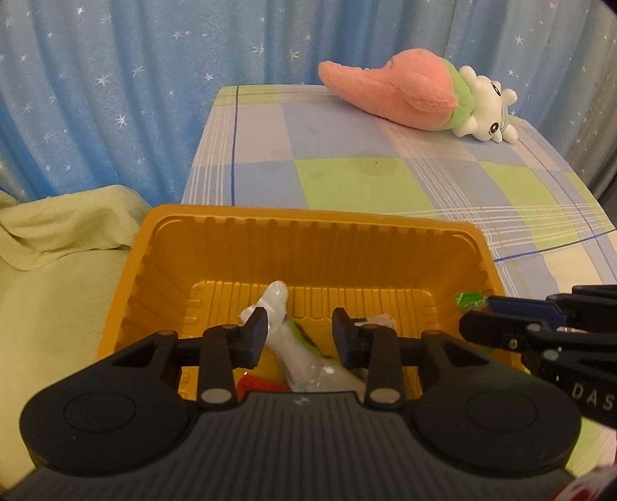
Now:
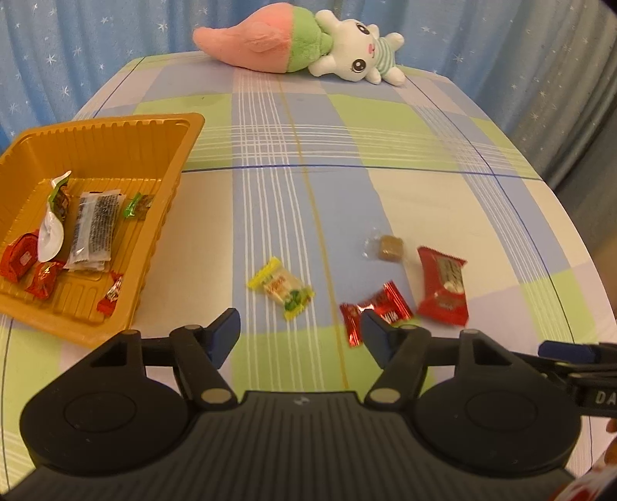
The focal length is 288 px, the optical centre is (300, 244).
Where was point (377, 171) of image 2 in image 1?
[547, 255]
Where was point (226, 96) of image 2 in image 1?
[399, 161]
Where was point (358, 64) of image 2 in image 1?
[493, 127]
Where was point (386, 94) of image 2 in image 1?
[512, 156]
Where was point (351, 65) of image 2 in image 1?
[489, 128]
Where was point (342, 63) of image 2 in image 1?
[482, 126]
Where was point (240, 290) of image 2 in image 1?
hidden
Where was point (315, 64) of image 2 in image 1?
[461, 125]
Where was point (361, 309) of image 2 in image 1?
hidden
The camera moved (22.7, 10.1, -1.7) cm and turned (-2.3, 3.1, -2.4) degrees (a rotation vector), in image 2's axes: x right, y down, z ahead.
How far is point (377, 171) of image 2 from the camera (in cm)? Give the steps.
In image 1: (547, 255)
Lens distortion: too large to triangulate
Depth ≈ 31.2 cm
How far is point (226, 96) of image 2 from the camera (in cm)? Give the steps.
In image 1: (399, 161)
Lens distortion: too large to triangulate
Depth ≈ 37.6 cm
